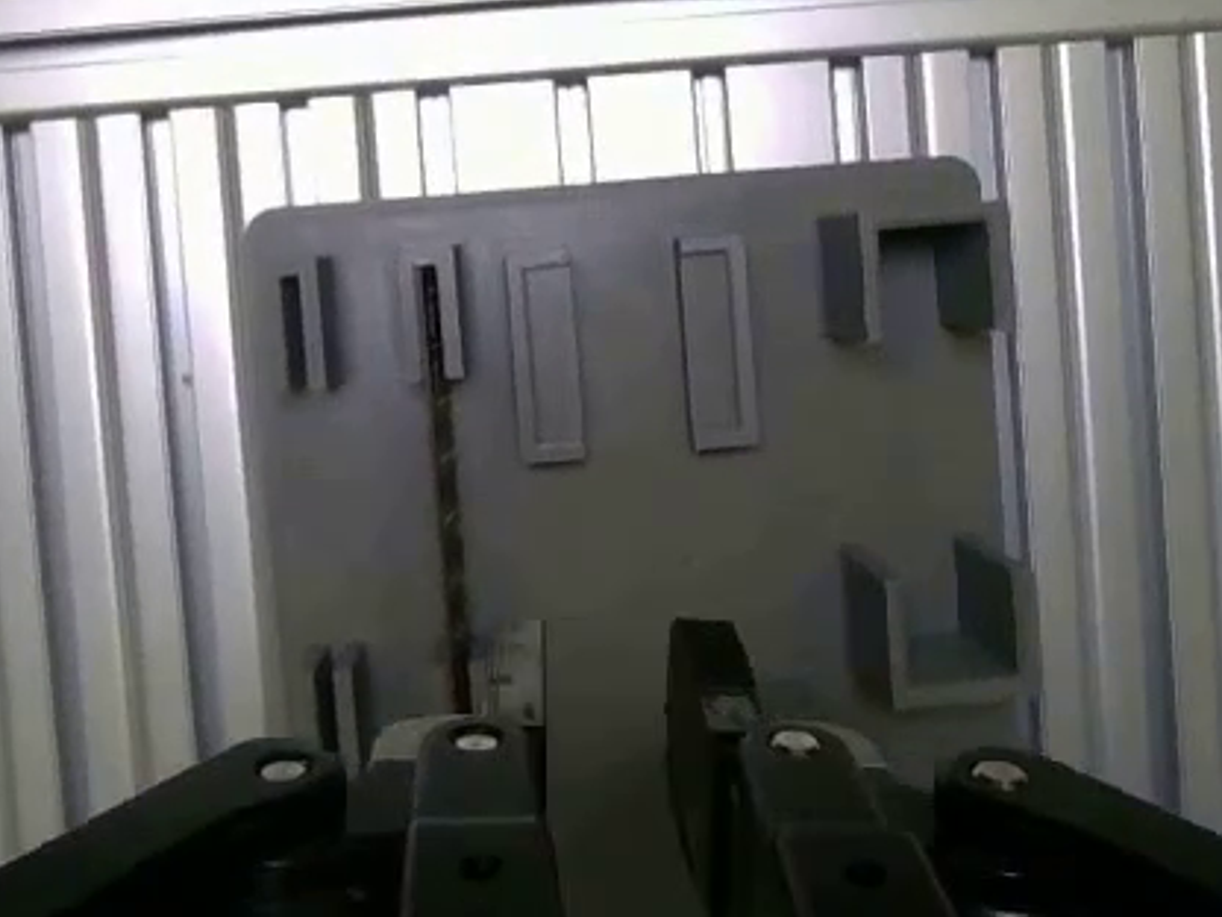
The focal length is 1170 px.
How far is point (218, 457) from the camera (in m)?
0.331
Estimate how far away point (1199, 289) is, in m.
0.335
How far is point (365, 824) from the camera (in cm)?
10.7
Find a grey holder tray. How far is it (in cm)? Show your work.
Pixel: (724, 380)
Edge pixels: (272, 589), (999, 531)
Apparent size = √((999 - 272)² + (589 - 531)²) = 729 px
Actual size ≈ 20.5 cm
Distance = focal length · actual size / apparent size = 1170 · 20.5 / 729 = 32.9 cm
